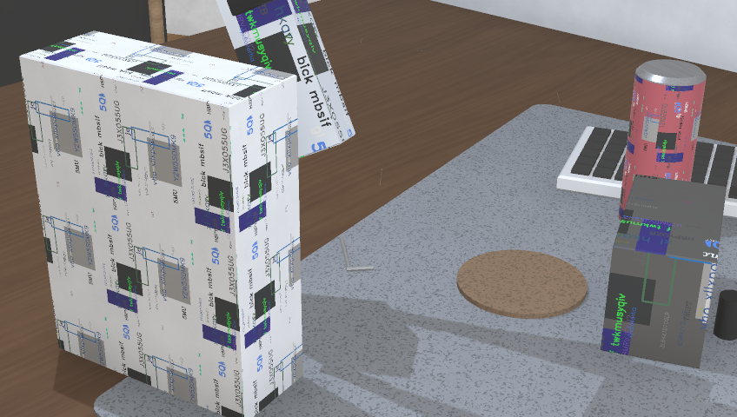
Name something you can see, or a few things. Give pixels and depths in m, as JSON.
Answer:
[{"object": "box", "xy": [170, 215], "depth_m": 0.619}, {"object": "cap", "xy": [727, 315], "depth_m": 0.734}]

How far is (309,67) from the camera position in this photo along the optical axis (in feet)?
2.146

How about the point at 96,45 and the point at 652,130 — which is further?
the point at 652,130

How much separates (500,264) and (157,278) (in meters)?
0.289

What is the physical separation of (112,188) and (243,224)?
9.0 centimetres

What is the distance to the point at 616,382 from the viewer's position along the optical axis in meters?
0.696

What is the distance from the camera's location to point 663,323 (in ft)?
2.314

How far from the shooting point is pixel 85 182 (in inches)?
25.50

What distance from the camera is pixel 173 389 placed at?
676 millimetres

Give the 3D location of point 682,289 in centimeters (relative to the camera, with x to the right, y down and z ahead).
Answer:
(19.9, 5.1, 69.1)

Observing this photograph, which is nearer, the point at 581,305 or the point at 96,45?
the point at 96,45

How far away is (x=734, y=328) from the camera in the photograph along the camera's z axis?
0.738m

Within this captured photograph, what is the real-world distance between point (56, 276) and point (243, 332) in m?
0.149

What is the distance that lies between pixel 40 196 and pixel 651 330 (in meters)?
0.398

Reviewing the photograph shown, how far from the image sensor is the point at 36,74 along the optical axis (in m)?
0.635

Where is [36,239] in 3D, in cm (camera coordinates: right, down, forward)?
(-26.5, 2.5, 87.1)

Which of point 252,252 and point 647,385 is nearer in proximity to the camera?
point 252,252

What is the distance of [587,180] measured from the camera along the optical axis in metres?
0.946
